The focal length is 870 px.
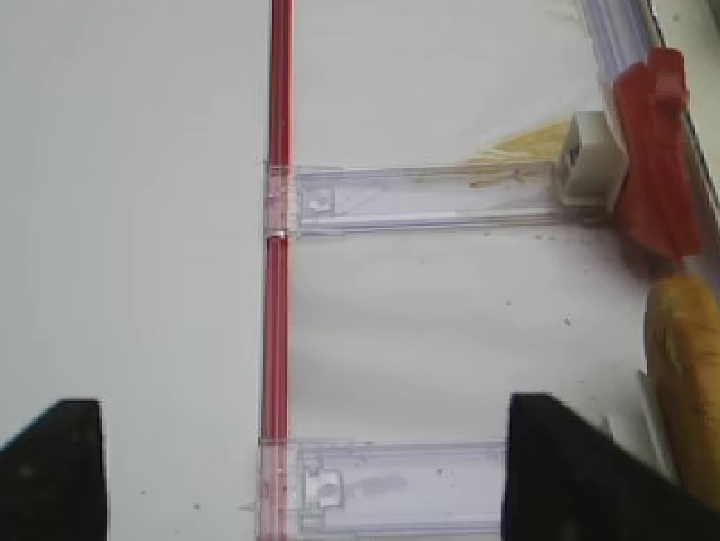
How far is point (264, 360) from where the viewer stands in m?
0.365

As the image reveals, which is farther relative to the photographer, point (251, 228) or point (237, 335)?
point (251, 228)

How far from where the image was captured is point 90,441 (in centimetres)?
11.0

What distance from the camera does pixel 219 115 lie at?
43.9cm

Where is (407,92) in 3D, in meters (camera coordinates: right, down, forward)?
(0.024, -0.090, 0.444)

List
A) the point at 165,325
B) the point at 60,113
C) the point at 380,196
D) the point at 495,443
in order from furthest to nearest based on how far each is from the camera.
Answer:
the point at 60,113 → the point at 380,196 → the point at 165,325 → the point at 495,443

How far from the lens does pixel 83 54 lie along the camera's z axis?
46.6 centimetres

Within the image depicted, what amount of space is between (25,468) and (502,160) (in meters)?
0.350

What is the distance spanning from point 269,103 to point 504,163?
121 millimetres

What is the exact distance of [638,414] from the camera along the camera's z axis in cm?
30.3

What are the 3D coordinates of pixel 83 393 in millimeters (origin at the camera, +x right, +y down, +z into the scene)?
(-115, 51, 358)

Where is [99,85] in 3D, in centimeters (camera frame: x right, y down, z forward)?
(-13.7, -9.8, 45.3)

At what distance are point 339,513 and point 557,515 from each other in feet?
0.789

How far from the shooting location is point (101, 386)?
36.0 centimetres

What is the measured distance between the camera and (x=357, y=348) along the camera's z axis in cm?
36.7

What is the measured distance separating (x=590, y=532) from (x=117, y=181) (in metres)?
0.361

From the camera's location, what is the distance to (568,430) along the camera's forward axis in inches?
4.14

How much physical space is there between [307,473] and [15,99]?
0.843 feet

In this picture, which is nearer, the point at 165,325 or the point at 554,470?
the point at 554,470

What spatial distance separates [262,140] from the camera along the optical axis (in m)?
0.430

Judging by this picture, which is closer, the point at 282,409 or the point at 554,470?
the point at 554,470

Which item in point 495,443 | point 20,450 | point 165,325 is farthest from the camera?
point 165,325

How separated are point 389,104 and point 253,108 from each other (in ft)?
0.226
